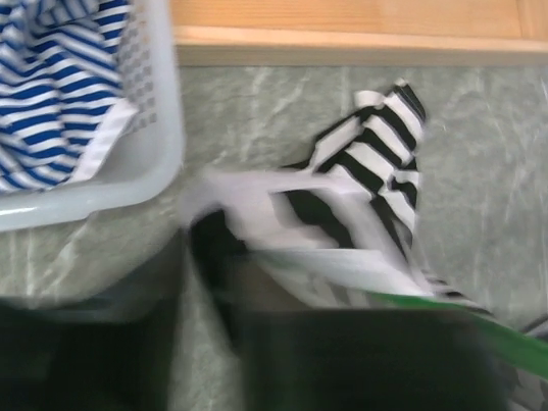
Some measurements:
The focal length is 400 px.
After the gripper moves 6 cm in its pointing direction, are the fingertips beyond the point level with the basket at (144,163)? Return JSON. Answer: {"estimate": false}
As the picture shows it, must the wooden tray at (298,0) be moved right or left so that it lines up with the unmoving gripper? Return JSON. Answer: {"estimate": "left"}
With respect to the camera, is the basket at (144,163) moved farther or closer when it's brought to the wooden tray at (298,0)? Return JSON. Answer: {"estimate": "farther"}
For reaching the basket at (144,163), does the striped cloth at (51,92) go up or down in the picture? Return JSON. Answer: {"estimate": "down"}
